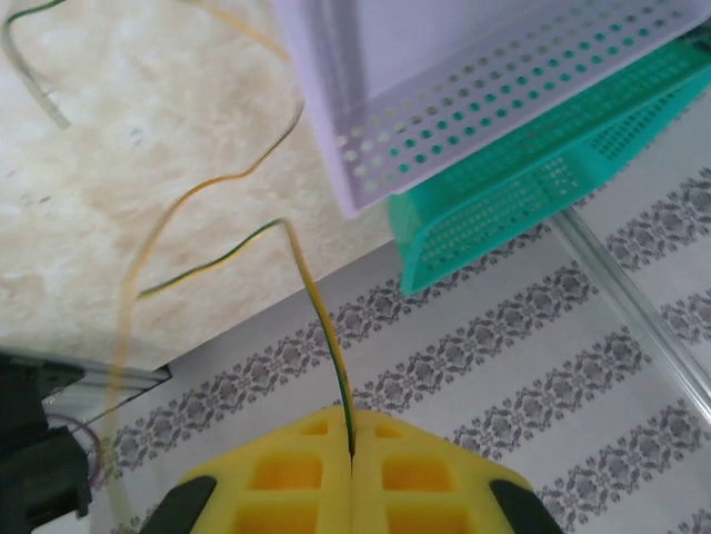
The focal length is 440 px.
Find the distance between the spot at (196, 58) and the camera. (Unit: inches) 9.4 in.
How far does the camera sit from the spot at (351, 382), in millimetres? 720 mm.
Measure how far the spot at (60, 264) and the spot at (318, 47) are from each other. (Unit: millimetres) 249 mm.
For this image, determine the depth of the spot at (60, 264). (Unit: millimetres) 331 mm.
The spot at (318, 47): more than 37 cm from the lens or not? No.
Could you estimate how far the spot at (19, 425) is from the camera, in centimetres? 39.3 cm.
